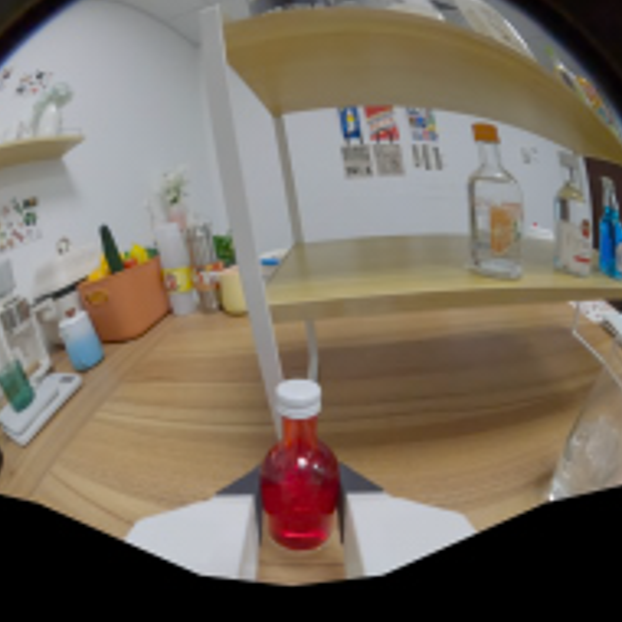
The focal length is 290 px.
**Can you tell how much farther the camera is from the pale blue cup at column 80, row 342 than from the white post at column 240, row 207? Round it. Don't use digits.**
twenty-eight centimetres

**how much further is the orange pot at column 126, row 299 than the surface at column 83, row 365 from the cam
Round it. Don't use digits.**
eight centimetres

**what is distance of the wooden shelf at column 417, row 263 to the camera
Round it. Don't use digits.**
nineteen centimetres

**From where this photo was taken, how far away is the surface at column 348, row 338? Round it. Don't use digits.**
forty-four centimetres

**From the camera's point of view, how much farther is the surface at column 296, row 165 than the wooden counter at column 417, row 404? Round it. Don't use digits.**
one hundred forty-seven centimetres

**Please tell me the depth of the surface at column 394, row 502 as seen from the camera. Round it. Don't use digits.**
eight centimetres

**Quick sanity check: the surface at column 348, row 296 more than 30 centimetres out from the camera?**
no

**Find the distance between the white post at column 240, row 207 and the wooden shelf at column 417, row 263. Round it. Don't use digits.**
thirteen centimetres

